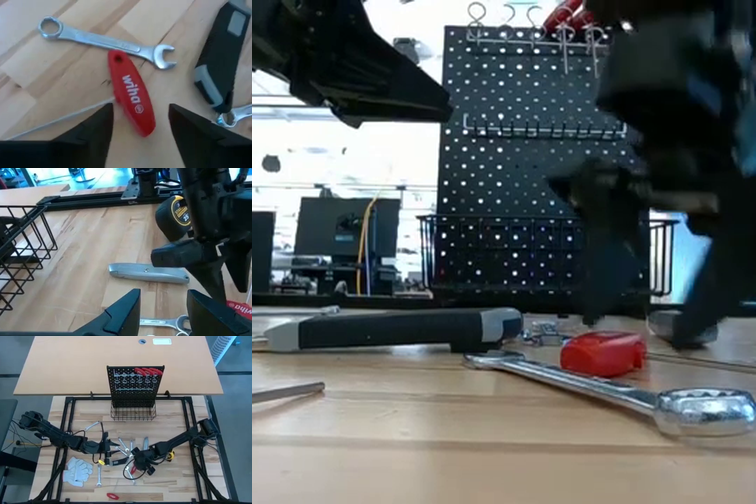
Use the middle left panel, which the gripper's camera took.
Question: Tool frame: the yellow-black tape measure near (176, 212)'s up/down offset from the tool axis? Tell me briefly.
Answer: Estimate: 2.9 cm up.

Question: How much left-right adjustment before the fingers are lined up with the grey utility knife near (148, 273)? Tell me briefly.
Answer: Estimate: 0.8 cm to the left.

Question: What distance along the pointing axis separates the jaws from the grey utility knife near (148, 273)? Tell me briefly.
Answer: The grey utility knife near (148, 273): 19.8 cm.

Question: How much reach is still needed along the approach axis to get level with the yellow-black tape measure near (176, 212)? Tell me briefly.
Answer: 28.8 cm or so.

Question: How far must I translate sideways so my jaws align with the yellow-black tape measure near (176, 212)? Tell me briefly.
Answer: Estimate: 4.8 cm to the right.

